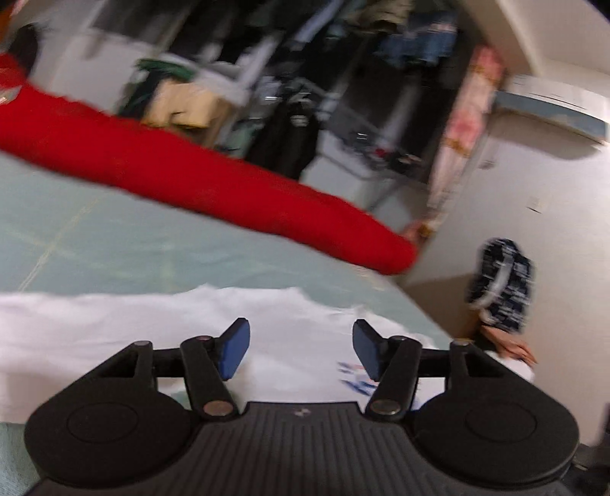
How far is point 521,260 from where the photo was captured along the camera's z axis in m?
1.09

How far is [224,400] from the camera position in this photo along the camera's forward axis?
0.218 ft

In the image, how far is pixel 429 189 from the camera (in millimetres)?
2138

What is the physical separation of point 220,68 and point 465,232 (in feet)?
7.47

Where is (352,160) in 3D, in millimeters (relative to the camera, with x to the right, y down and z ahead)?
(495, -989, 2717)

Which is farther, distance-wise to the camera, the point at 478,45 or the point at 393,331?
the point at 478,45

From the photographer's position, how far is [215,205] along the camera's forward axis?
59.2 centimetres

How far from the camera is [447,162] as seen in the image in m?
1.82

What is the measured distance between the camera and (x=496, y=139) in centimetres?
158.8

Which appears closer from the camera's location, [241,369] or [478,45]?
[241,369]

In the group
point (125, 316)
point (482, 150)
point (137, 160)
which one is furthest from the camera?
point (482, 150)

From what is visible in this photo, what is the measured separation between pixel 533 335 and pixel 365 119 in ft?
7.68

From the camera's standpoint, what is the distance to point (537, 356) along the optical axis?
3.547 feet

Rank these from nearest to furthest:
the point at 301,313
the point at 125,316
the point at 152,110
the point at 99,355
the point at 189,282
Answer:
the point at 99,355
the point at 125,316
the point at 189,282
the point at 301,313
the point at 152,110

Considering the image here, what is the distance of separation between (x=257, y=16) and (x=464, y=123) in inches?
62.89

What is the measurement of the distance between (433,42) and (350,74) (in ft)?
3.47

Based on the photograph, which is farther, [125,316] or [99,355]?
[125,316]

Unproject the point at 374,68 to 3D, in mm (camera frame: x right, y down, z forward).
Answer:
(701, -1864, 2284)

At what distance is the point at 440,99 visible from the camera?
2299 millimetres

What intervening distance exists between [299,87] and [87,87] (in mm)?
1688

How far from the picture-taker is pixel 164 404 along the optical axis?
0.200ft

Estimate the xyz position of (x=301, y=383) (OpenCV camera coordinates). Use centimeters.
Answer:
(-0.1, 12.1, 26.0)

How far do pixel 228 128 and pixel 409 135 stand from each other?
1.81m
